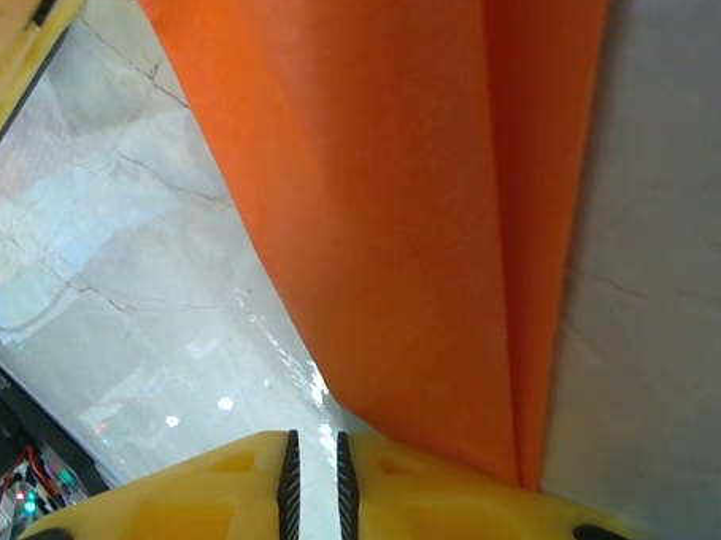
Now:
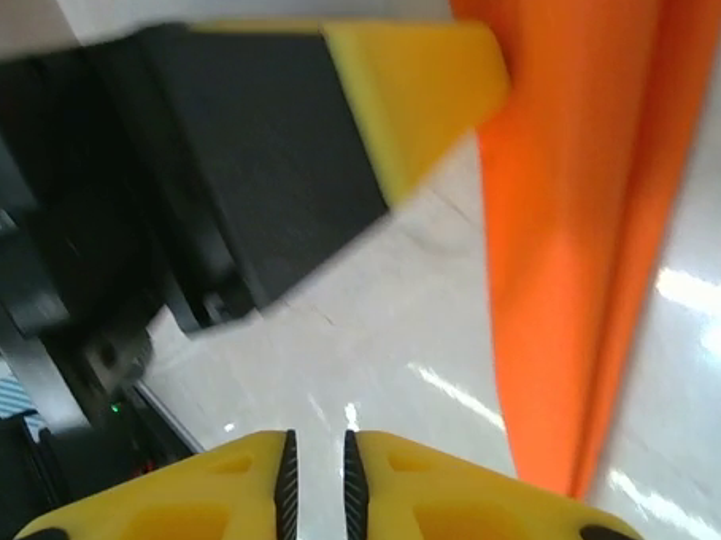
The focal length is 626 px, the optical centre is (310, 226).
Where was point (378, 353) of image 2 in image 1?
[182, 351]
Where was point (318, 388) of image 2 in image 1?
[138, 386]
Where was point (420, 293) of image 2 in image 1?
[197, 267]
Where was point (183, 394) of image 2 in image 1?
[31, 376]
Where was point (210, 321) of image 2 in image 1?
moved
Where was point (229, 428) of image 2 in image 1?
[82, 416]
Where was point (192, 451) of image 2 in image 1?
[67, 433]
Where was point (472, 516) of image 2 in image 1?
on the gripper
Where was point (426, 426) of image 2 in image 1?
hidden
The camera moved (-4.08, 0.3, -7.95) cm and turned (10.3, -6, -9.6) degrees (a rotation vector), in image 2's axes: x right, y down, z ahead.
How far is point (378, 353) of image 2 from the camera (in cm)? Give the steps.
Same point in image 1: (182, 351)
Lens distortion: small
Corrected for the turn = (182, 351) rotated by (-10.3, 6, 9.6) degrees = (215, 451)
Disparity in x = 215 − 378 = -163 px
Pixels from centre = 215 − 310 = -95 px
Depth = (focal length × move right − pixels from centre × move ahead) ÷ disparity = (626 × (-4.08) − (-95) × (-7.95)) ÷ (-163) = (-2554.08 − 755.25) ÷ (-163) = -3309.33 ÷ (-163) = 20.3 cm
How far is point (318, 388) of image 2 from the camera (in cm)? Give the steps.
Same point in image 1: (138, 386)
Lens distortion: small
Corrected for the turn = (138, 386) rotated by (-10.3, 6, 9.6) degrees = (164, 479)
Disparity in x = 164 − 318 = -154 px
Pixels from centre = 164 − 310 = -146 px
Depth = (focal length × move right − pixels from centre × move ahead) ÷ disparity = (626 × (-4.08) − (-146) × (-7.95)) ÷ (-154) = (-2554.08 − 1160.7) ÷ (-154) = -3714.78 ÷ (-154) = 24.1 cm
